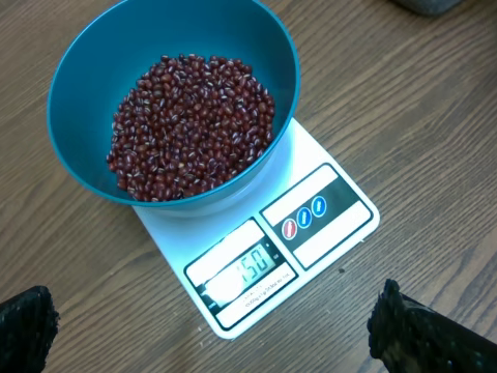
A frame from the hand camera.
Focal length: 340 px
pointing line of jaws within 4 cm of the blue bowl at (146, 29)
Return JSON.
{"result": false}

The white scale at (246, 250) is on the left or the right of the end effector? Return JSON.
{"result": "right"}

